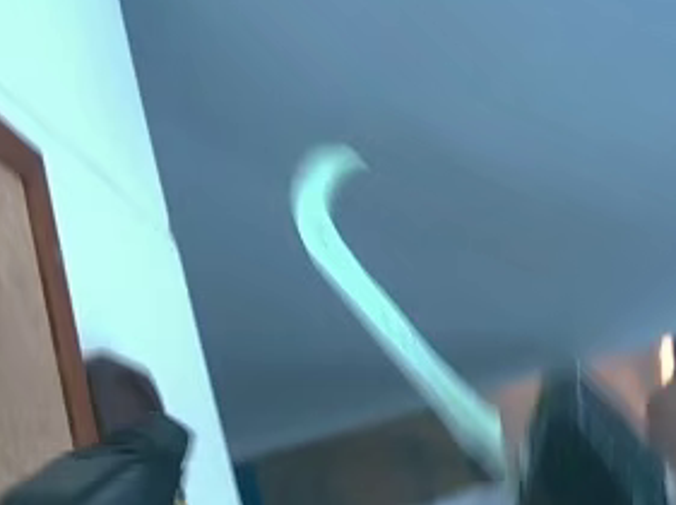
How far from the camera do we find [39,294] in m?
0.342

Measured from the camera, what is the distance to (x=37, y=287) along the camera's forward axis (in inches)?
13.47

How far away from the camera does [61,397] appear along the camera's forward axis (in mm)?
329

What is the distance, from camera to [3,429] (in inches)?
10.86

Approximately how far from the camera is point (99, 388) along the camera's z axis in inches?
14.92
